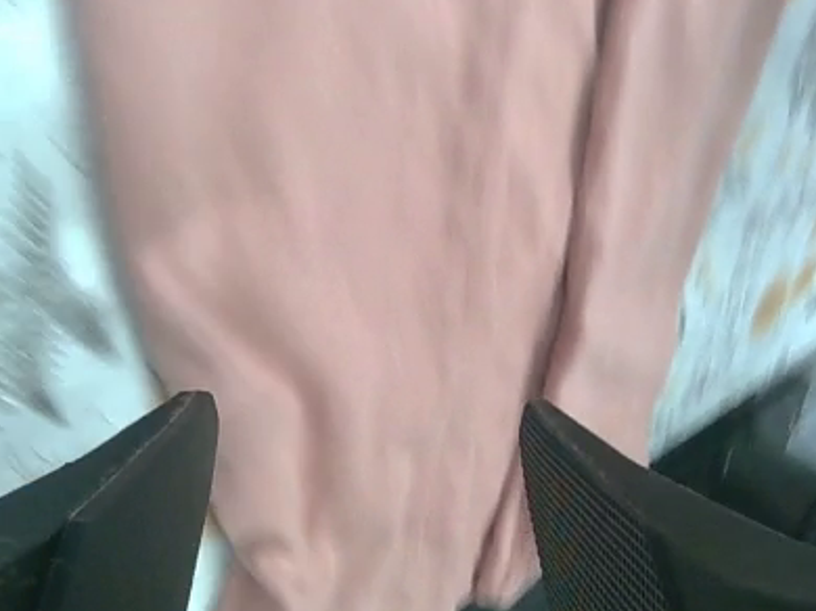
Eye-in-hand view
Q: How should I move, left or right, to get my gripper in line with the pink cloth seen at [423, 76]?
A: Right.
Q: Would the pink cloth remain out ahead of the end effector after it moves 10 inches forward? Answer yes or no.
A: No.
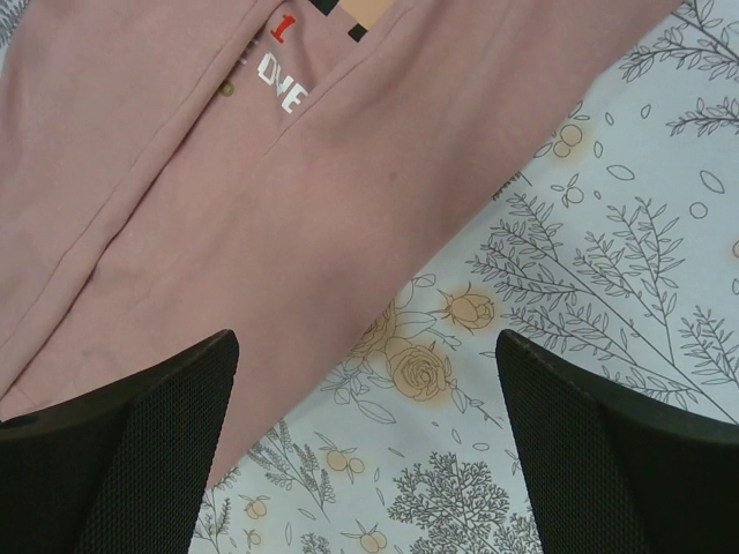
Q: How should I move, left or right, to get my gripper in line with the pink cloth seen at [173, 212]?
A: Left.
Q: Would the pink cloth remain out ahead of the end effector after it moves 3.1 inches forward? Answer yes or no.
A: Yes.
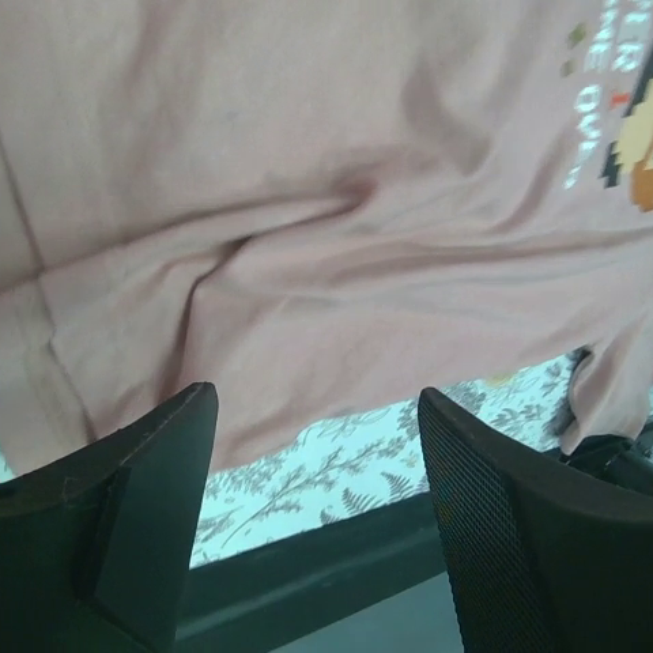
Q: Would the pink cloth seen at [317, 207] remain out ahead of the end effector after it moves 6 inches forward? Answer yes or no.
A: No.
